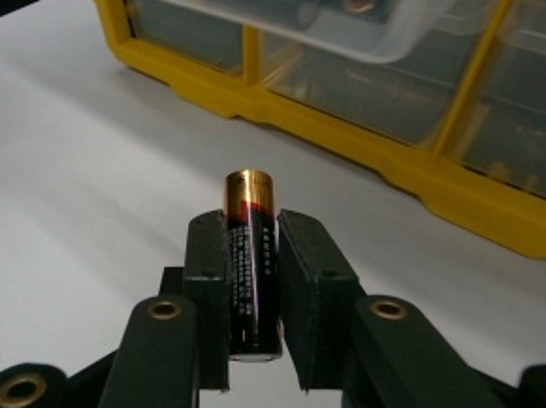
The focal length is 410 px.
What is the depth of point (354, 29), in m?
0.102
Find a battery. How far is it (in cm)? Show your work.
Pixel: (247, 183)
Opposite edges: (248, 169), (256, 359)
Size in pixels = √((256 - 248)² + (359 - 169)²) = 190 px
Actual size ≈ 4.2 cm
Depth = focal length · actual size / size in pixels = 410 · 4.2 / 190 = 9.1 cm
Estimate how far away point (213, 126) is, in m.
0.280
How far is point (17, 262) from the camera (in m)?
0.218
